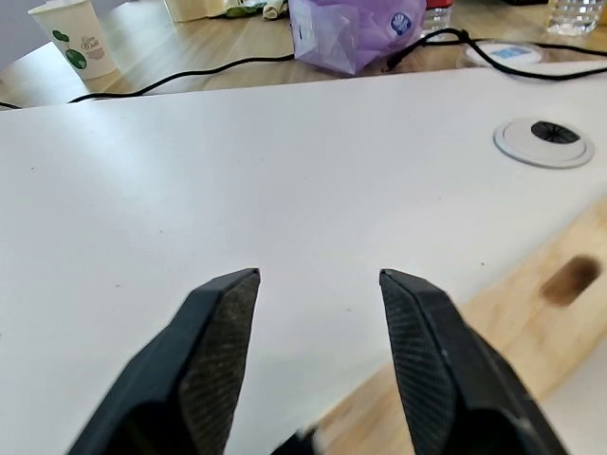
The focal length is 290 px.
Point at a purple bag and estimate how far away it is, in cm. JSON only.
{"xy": [340, 35], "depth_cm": 31.6}
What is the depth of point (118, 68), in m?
0.457
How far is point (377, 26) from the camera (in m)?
0.314
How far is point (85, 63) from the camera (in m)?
0.433
